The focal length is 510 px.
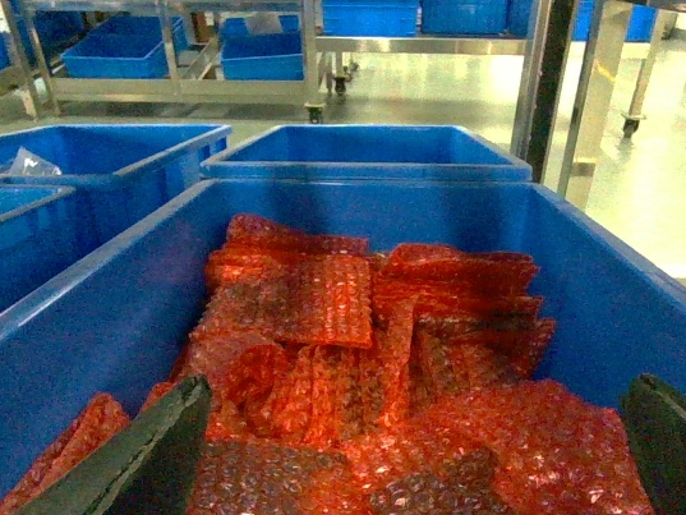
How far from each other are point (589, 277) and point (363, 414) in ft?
0.629

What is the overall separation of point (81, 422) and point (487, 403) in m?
0.217

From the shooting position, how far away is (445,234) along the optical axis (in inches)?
21.36

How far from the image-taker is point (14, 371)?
0.768 feet

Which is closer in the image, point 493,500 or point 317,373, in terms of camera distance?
point 493,500

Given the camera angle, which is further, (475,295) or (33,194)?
(33,194)

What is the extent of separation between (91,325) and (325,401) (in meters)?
0.141

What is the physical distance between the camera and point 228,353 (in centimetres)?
33.9

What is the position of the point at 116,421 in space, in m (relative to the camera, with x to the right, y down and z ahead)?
(-0.119, 0.087, 0.274)

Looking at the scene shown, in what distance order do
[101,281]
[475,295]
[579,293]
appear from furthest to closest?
[475,295] > [579,293] > [101,281]

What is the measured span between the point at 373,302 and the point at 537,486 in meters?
0.217

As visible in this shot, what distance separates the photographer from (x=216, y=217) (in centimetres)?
51.6

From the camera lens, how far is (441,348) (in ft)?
1.334

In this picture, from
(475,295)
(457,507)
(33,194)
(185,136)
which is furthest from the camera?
(185,136)

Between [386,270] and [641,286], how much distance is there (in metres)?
0.213

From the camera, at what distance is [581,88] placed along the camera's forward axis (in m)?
0.737

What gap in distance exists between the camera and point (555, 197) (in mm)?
472

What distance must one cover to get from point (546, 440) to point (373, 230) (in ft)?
1.068

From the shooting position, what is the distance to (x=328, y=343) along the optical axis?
370 mm

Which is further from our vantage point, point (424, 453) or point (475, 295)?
point (475, 295)

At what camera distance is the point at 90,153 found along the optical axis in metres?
1.003

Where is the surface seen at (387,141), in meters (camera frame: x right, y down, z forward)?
(0.084, -0.216, 0.960)

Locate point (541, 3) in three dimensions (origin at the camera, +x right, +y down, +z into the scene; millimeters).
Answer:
(268, -344, 691)
